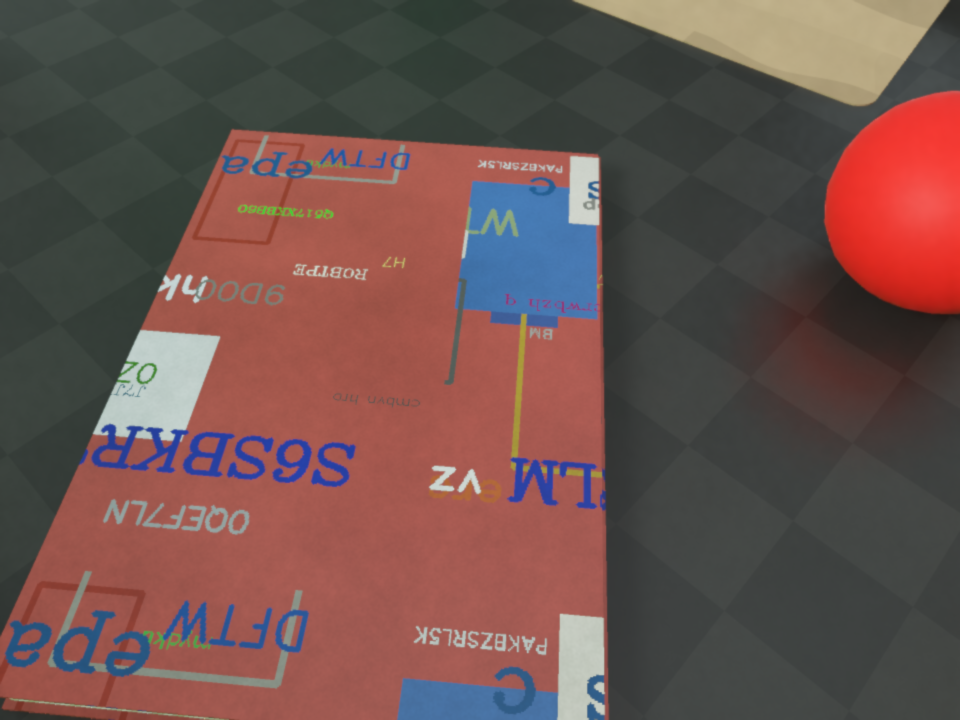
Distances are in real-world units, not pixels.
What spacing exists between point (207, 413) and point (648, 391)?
12.9 cm

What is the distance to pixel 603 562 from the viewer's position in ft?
0.63

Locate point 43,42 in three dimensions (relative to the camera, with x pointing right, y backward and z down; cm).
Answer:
(-19.5, -34.9, -14.2)

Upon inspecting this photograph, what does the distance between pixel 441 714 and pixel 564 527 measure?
0.174 feet

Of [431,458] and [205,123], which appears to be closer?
[431,458]

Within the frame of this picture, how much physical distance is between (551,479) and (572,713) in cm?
5.7

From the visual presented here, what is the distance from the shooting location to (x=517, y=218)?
0.27 m

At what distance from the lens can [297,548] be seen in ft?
0.63

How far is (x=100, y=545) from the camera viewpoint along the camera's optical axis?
191 mm

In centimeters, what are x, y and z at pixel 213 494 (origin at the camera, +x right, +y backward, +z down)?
(-6.8, -20.0, 3.4)

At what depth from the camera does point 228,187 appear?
272 millimetres

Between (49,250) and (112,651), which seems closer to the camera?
(112,651)

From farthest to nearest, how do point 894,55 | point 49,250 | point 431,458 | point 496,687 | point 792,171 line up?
point 894,55
point 792,171
point 49,250
point 431,458
point 496,687

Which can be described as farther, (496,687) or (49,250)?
(49,250)

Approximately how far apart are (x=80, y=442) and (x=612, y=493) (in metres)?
0.15

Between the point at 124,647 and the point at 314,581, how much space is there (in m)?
0.04

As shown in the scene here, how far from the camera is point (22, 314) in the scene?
253 millimetres

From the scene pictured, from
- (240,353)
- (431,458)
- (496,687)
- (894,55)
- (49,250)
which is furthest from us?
(894,55)

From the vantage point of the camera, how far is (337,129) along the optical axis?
1.032 feet

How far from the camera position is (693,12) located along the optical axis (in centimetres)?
37.3

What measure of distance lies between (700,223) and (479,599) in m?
0.17

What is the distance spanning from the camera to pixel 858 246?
0.24 meters

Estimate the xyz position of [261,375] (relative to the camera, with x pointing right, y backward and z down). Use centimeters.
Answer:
(-6.2, -22.3, 0.4)
